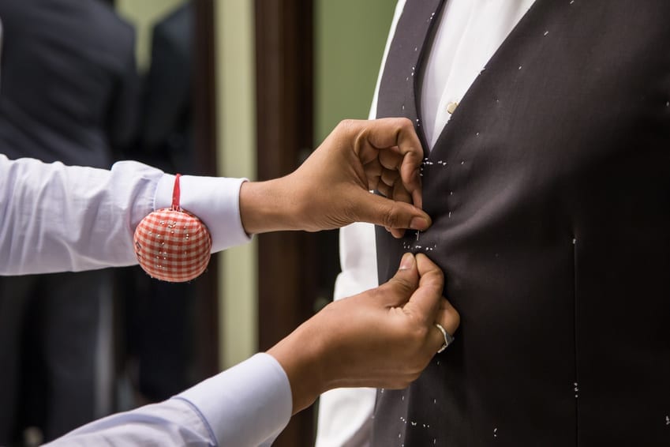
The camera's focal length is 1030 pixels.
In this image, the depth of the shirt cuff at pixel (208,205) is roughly ninety-two centimetres.
